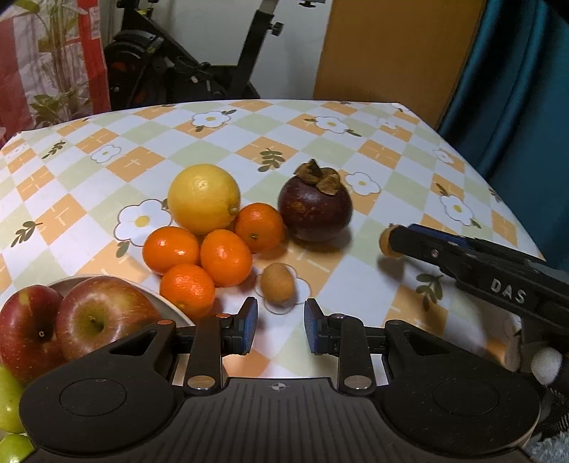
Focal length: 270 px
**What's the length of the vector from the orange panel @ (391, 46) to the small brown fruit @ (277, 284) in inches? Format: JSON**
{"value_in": 22.1}

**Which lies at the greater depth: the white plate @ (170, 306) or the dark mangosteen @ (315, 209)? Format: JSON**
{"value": "dark mangosteen"}

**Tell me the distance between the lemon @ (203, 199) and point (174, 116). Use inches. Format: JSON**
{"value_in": 10.0}

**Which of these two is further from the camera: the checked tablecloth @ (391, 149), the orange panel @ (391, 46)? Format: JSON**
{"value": "orange panel"}

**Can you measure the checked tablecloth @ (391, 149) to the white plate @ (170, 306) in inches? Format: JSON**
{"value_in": 14.1}

